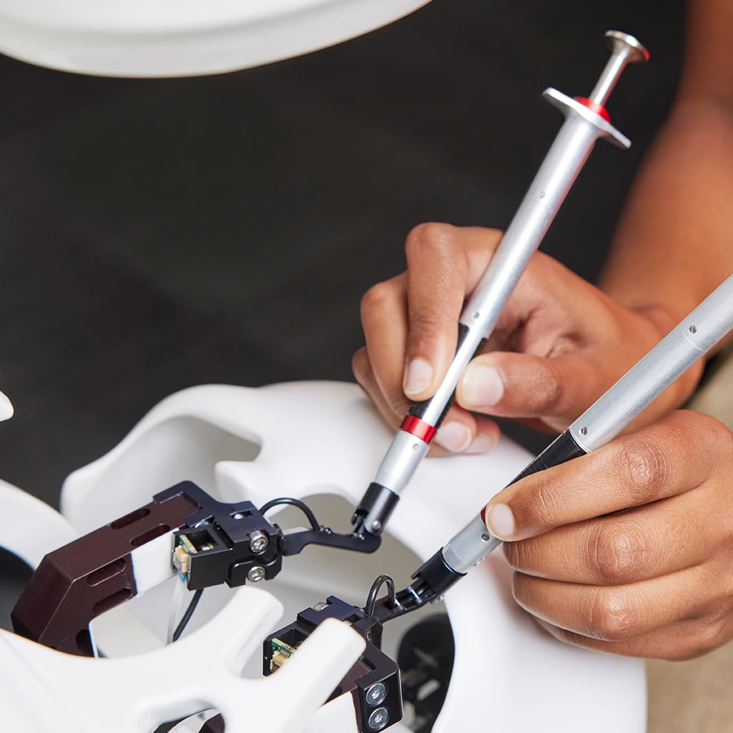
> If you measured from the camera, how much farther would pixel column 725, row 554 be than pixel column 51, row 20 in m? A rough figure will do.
0.10
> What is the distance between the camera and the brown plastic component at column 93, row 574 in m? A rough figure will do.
0.59
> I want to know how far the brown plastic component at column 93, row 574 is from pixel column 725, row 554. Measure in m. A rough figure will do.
0.27
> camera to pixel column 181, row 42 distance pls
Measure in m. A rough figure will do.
0.58
